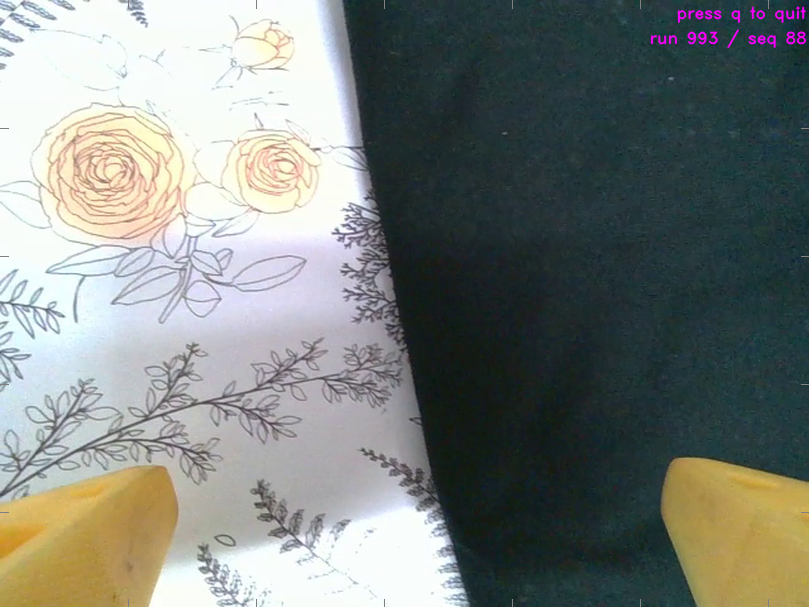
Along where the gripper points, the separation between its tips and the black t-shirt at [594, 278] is 8 centimetres.
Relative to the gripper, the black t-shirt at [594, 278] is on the right.
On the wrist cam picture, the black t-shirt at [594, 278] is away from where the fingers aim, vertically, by 1 centimetre up.
